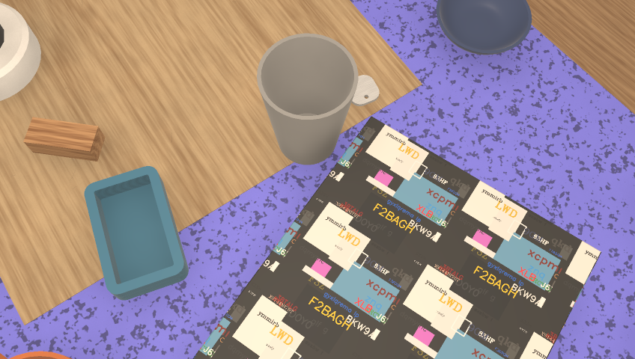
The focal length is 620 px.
Question: Please give distance of the cup located at (307, 90) from the block located at (64, 139). Give it in cm.
Answer: 20.4

Question: does the camera sit more than 83 cm from the cup located at (307, 90)
True or false?
Answer: False.

Question: Where along the depth axis is the tray located at (135, 233), counting from the camera? Give it in cm.
Answer: 50.1

Question: What distance is the block located at (64, 139) from the camera at? Give it in cm.
Answer: 51.4

Question: Less than 42 cm between the lens and the bowl located at (484, 24)? True or false?
Answer: False.

Question: Quick check: how far is the tray located at (135, 233) from the bowl located at (484, 24)? Give it in cm.
Answer: 36.9

Question: Next, the distance between point (169, 241) and point (460, 191). Give it in cm.
Answer: 22.5

